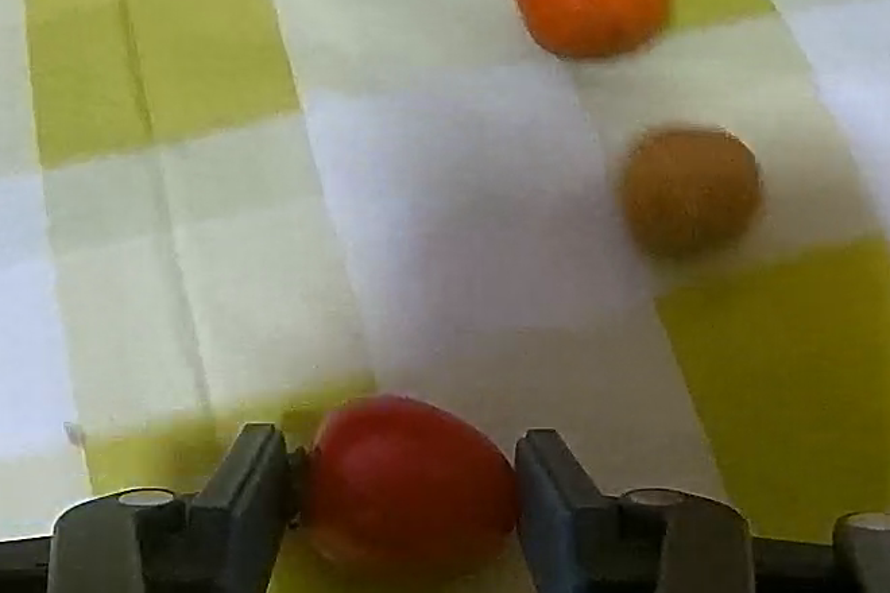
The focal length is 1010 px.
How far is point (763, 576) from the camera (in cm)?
9.2
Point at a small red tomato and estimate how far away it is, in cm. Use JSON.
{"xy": [410, 488], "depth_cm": 14.1}
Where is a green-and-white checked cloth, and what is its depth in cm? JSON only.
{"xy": [139, 65], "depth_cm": 21.1}
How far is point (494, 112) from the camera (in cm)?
21.0
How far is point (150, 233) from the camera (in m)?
0.195
